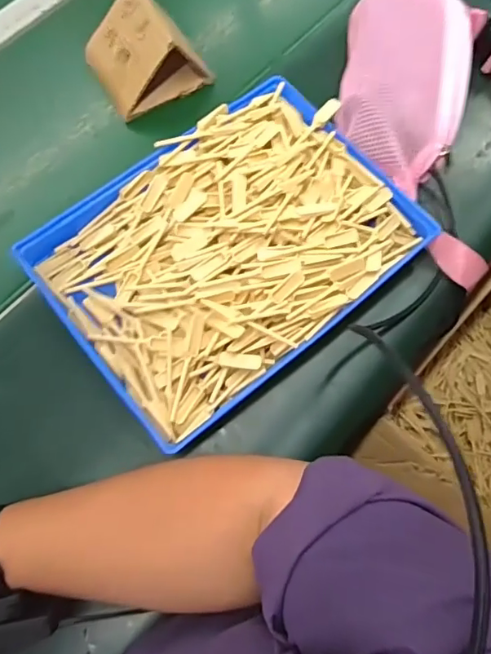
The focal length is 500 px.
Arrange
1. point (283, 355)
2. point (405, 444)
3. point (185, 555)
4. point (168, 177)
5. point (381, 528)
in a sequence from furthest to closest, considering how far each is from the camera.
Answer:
point (405, 444) > point (168, 177) > point (283, 355) > point (185, 555) > point (381, 528)

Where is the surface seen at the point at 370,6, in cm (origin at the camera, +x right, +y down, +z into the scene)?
(13.7, -35.3, 55.4)

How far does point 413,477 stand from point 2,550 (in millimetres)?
454

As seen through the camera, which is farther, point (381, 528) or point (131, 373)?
point (131, 373)

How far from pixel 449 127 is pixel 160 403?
0.38m

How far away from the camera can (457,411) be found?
84.4 cm

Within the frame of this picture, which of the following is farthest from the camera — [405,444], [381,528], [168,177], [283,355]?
[405,444]

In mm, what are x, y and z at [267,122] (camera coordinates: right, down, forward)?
(21, -202, 496)

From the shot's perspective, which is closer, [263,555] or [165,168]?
[263,555]

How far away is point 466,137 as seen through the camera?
0.58 meters

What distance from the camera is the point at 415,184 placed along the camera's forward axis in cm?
49.1

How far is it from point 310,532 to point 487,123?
509mm

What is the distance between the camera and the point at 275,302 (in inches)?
16.86

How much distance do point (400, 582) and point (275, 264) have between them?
25.6 centimetres

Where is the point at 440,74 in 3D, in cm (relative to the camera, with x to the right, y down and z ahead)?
(19.3, -25.0, 50.1)

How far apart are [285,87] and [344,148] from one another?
0.301ft

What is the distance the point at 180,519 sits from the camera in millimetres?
362

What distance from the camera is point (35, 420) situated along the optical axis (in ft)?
1.46

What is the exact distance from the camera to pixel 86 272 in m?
0.46

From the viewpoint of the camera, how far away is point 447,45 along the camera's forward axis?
0.51 m

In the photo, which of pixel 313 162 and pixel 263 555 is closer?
pixel 263 555

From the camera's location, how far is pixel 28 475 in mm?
437

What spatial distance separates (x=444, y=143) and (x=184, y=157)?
0.25 metres
